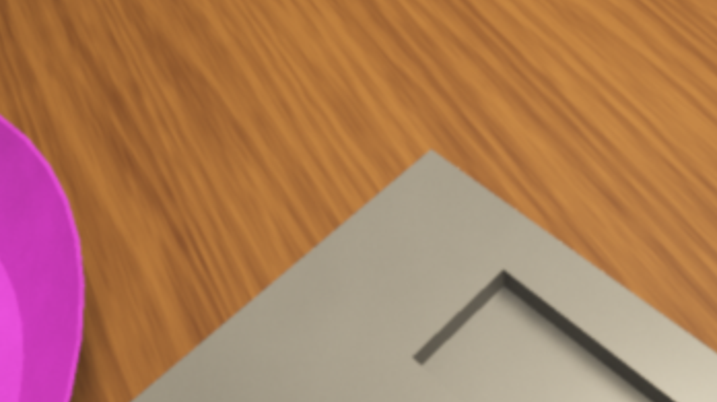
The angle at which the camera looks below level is 52°.
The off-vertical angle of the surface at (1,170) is 49°.
